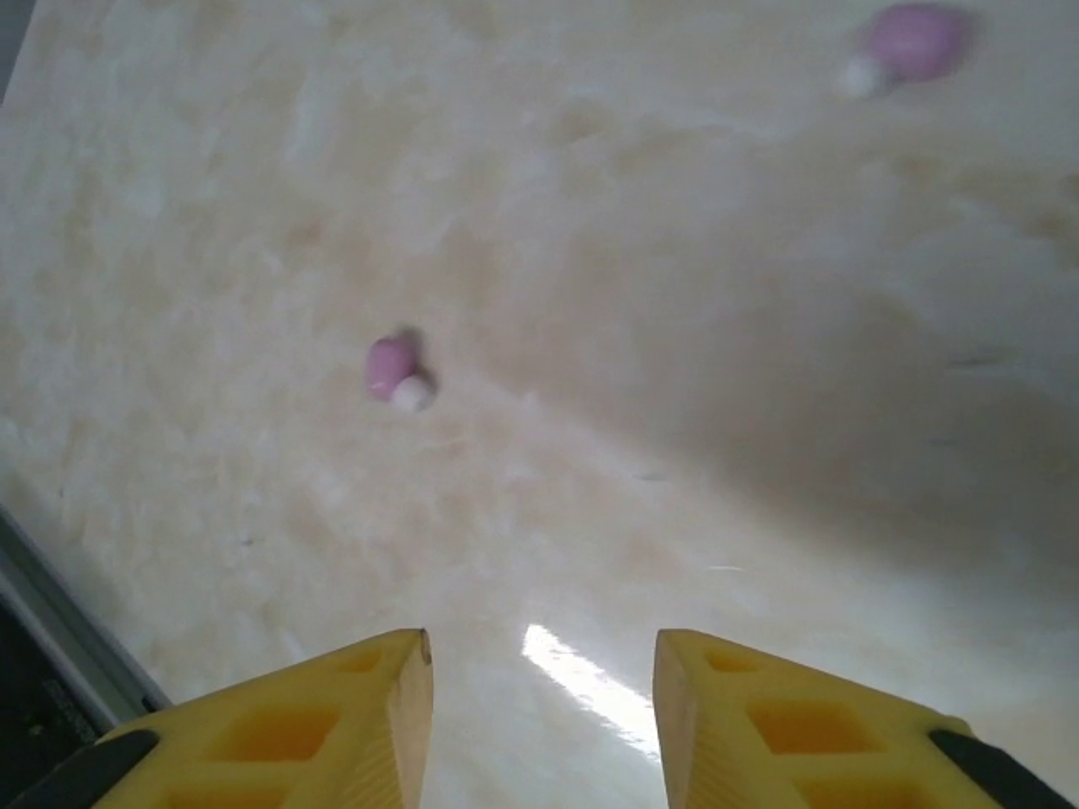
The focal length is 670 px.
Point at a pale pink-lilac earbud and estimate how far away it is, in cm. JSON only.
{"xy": [395, 380], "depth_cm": 21.8}
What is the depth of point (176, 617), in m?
0.271
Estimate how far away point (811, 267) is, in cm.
17.1
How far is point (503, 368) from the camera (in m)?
0.211
